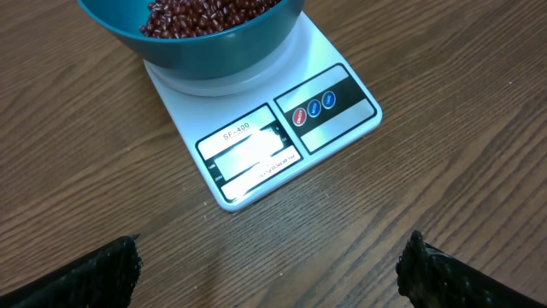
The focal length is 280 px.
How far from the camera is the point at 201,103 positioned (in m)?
0.232

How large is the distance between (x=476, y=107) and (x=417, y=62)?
0.213 ft

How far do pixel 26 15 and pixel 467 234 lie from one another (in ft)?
1.599

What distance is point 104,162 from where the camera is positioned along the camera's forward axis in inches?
9.53

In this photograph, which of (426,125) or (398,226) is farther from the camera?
(426,125)

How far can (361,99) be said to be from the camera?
230 mm

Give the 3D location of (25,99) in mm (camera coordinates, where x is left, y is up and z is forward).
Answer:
(246, 55, 271)

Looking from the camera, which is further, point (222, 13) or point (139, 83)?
point (139, 83)

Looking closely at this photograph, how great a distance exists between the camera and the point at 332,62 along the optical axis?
239 mm

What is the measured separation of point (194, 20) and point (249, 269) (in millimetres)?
193

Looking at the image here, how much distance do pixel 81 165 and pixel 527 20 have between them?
0.439 metres

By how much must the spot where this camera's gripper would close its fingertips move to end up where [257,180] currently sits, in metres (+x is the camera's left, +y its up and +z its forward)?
(0.012, 0.015, 0.117)

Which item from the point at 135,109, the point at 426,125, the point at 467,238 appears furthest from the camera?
the point at 135,109

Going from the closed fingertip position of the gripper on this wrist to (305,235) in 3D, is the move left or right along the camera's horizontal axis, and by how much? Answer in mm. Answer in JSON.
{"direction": "right", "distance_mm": 25}

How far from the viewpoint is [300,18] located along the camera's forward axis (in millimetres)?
256

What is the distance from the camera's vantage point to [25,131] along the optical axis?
0.258m

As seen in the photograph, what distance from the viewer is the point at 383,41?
269 mm

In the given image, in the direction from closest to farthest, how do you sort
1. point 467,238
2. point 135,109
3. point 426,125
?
1. point 467,238
2. point 426,125
3. point 135,109

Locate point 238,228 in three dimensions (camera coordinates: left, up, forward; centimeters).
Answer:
(2.8, -5.7, 21.6)

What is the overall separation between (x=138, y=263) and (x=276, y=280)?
127mm

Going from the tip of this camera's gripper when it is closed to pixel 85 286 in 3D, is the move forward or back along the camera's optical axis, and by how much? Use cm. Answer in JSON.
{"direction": "back", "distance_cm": 2.5}

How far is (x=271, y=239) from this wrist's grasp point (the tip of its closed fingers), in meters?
0.120

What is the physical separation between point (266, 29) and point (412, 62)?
0.530 feet

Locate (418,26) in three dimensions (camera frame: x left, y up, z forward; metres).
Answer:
(-0.143, 0.128, 0.273)

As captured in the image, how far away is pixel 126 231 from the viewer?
0.722 ft

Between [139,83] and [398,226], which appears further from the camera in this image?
[139,83]

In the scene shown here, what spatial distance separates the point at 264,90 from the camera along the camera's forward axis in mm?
233
